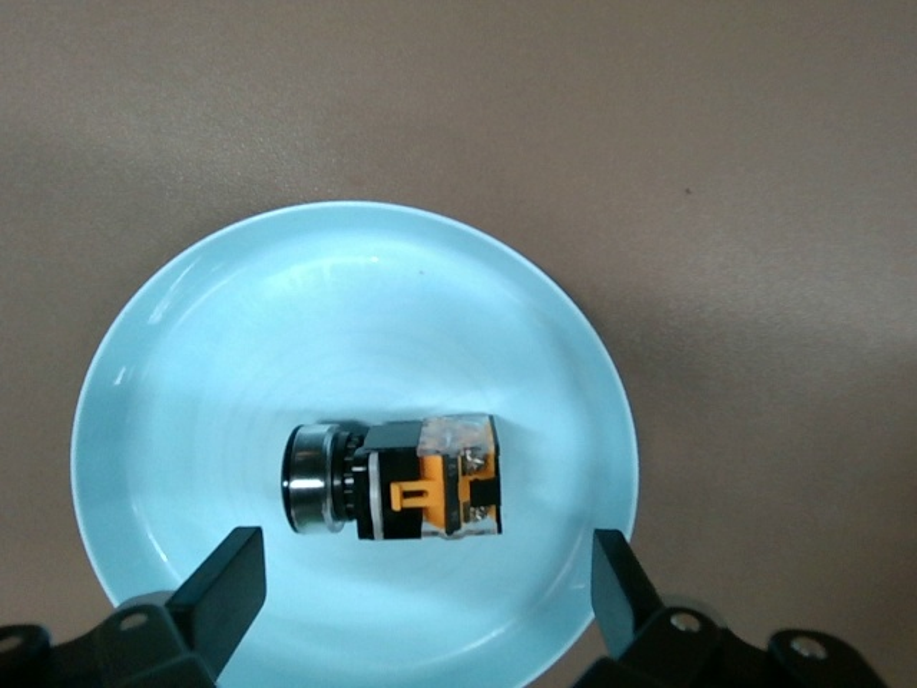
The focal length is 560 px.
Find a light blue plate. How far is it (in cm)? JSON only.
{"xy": [367, 311], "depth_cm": 18.7}
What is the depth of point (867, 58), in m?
0.183
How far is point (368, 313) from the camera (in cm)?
18.7
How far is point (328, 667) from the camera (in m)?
0.207
